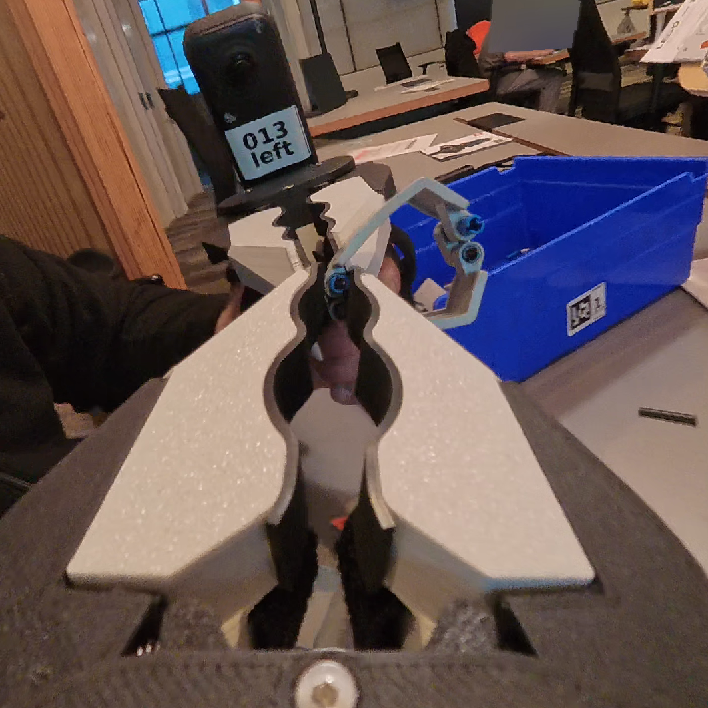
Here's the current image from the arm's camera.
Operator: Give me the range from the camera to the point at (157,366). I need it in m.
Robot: ~0.434 m.
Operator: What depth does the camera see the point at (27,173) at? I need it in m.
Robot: ~0.654 m.
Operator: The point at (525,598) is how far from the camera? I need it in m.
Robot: ~0.064 m.
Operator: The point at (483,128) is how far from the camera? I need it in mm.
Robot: ~1451 mm.
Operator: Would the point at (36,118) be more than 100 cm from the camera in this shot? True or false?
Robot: False.
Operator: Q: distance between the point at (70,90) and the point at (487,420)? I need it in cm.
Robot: ~75.0 cm.
